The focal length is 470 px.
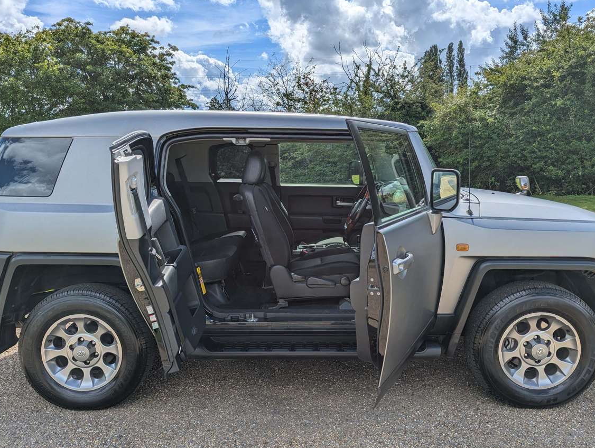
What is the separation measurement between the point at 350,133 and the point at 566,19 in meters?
19.3

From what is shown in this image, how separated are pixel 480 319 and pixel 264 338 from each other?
54.5 inches

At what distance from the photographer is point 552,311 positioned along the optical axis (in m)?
2.85

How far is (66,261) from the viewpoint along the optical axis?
9.41 ft

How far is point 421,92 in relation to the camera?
1759cm

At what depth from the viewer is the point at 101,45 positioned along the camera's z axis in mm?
17151

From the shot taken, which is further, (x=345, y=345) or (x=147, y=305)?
(x=345, y=345)

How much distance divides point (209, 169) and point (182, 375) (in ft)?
7.04

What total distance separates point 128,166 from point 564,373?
286 centimetres

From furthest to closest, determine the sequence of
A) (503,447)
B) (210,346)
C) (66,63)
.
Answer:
(66,63)
(210,346)
(503,447)

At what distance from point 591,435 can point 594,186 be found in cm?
1384

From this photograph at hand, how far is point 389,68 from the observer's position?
17357mm

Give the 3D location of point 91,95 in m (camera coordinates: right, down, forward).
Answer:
(-7.07, -4.39, 16.01)

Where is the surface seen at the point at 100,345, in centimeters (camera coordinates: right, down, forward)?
(-124, 76, 290)

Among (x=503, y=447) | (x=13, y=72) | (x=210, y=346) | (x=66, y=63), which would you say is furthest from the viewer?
(x=66, y=63)

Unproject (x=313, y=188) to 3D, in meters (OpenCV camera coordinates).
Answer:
(0.17, -0.37, 4.97)

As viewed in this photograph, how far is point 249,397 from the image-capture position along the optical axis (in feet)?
10.2

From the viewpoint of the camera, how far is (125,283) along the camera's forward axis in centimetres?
303

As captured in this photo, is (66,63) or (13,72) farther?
(66,63)

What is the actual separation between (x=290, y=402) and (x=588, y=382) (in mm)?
1876

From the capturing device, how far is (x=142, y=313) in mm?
2578

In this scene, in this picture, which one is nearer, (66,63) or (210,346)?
(210,346)

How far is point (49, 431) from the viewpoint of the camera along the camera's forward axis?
108 inches
